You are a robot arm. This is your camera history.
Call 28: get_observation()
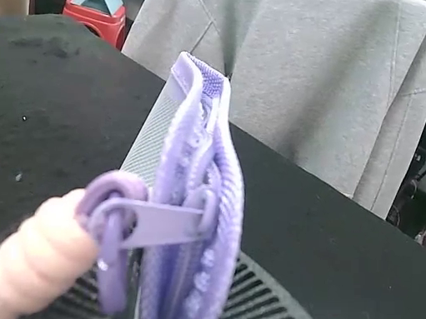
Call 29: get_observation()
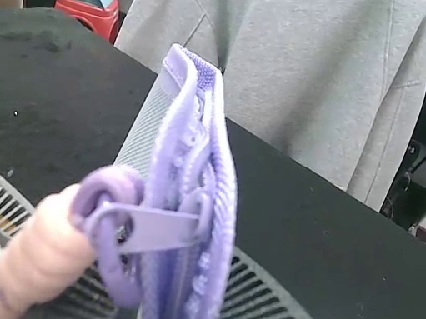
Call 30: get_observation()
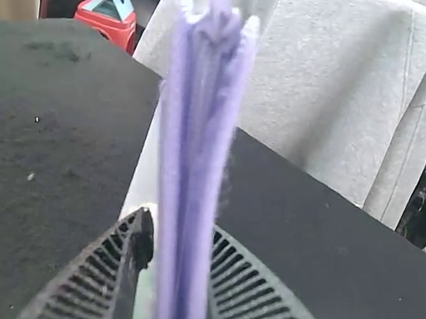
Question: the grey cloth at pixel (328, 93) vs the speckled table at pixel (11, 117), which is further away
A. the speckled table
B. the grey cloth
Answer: B

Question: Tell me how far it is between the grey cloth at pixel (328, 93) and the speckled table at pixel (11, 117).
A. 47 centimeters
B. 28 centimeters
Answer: A

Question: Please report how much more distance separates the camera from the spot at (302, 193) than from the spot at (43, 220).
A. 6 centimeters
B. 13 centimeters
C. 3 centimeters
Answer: B

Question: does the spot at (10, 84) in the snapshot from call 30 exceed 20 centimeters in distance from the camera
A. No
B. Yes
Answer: B

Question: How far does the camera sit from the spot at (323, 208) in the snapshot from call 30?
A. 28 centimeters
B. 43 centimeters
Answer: B

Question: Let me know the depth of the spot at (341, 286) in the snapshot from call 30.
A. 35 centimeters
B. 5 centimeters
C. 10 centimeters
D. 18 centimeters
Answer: A

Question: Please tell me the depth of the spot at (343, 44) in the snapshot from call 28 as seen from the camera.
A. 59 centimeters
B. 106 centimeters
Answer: A

